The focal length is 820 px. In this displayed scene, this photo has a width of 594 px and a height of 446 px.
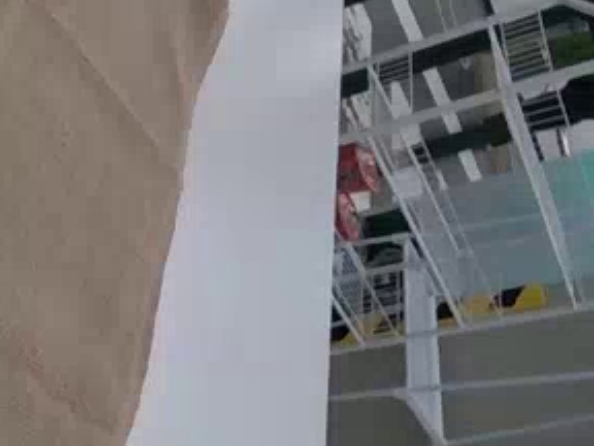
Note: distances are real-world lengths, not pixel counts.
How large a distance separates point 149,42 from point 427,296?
2032 mm

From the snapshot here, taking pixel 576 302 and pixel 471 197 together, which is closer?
pixel 576 302

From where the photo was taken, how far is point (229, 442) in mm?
514

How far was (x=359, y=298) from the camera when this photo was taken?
252.2 centimetres

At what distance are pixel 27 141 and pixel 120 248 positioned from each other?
0.083 meters

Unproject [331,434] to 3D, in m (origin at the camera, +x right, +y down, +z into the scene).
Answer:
(0.103, 0.658, 2.541)

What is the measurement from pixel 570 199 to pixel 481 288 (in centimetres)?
39.3

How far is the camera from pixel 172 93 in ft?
1.802

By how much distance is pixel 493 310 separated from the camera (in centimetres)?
261.1

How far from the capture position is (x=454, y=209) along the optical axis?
283.5cm

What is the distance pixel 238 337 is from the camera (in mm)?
560

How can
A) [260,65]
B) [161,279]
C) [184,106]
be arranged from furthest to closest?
[260,65]
[184,106]
[161,279]

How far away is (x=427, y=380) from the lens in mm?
2292

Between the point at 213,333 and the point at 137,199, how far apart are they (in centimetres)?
11.0

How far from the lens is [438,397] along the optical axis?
2.339m

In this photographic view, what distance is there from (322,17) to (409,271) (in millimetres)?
1512

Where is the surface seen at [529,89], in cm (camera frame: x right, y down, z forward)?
(42.6, -24.6, 154.6)

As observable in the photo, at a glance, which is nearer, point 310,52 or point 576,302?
point 310,52

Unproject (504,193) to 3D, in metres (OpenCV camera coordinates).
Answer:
(0.689, -0.100, 2.801)

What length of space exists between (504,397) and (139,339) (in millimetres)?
2149

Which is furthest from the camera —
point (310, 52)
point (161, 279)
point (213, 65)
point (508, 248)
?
point (508, 248)

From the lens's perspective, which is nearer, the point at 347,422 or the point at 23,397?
the point at 23,397

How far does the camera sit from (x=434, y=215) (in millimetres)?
2222
